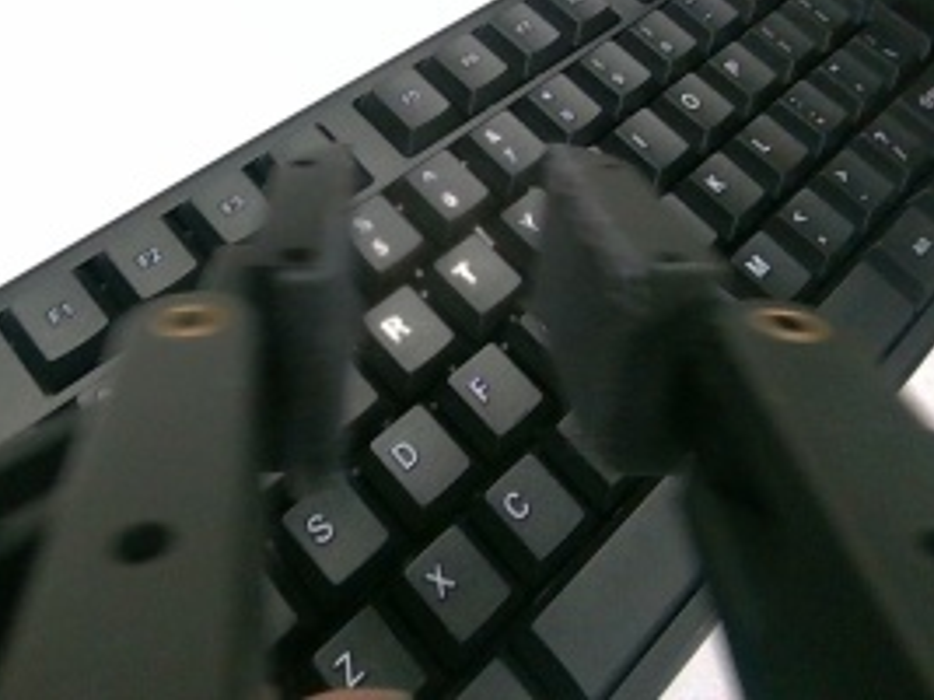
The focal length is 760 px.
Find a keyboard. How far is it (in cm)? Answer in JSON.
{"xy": [795, 43], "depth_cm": 19.3}
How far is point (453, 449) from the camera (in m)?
0.132
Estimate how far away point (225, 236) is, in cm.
14.5
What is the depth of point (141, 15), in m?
0.199
